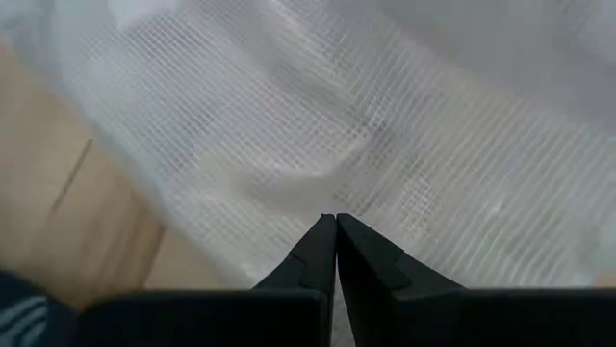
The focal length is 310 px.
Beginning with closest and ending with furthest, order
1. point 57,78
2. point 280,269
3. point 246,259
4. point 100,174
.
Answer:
point 280,269 < point 246,259 < point 100,174 < point 57,78

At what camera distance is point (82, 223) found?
0.14m

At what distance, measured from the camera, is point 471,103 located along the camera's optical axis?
0.480 ft

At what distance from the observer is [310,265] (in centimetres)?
6.7

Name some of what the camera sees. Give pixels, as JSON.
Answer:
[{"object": "mesh", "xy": [386, 145]}]

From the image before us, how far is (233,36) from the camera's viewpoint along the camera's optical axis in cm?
17.2

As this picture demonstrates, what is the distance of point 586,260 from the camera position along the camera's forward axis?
4.66 inches

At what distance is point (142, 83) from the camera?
0.543ft

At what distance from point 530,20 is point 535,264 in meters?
0.13

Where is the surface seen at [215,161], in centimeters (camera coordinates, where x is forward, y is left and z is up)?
(14.5, 4.4, 0.7)

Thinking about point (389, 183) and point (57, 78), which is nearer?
point (389, 183)

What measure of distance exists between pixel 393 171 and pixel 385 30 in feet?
0.27

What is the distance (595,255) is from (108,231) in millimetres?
200

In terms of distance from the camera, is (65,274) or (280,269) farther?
(65,274)

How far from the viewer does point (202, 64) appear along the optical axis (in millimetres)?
167

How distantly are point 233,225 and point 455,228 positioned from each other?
9.2cm

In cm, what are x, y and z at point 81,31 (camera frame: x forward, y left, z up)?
(18.3, 13.6, 8.6)

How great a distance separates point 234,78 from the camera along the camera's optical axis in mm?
162
